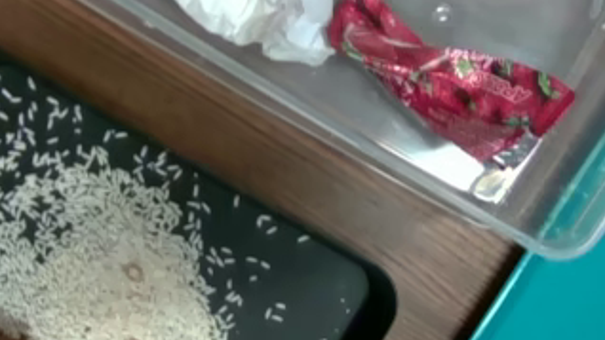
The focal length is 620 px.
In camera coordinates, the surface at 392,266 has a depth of 0.361 m.
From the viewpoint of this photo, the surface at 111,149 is 0.353 m away.
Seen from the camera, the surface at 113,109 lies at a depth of 0.354 m.
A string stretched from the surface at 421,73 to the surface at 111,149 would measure 0.176 m.
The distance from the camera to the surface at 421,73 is 0.317 m.
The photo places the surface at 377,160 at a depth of 0.354 m.
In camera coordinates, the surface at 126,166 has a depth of 0.353 m.
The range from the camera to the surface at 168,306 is 0.356 m.
